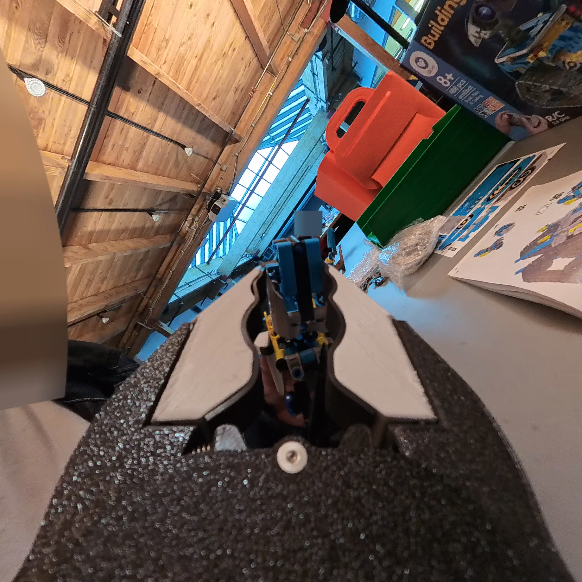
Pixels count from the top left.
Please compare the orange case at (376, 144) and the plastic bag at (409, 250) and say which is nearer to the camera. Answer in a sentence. In the depth comparison of the orange case at (376, 144) and the plastic bag at (409, 250), the closer one is the plastic bag.
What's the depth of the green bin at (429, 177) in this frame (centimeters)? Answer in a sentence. The range from the camera to the green bin at (429, 177) is 45.9 cm.
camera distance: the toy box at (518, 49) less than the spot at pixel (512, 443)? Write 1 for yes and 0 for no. 0
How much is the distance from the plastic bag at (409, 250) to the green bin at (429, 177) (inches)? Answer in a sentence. From the plastic bag at (409, 250) to the green bin at (429, 177) it is 6.7 in.
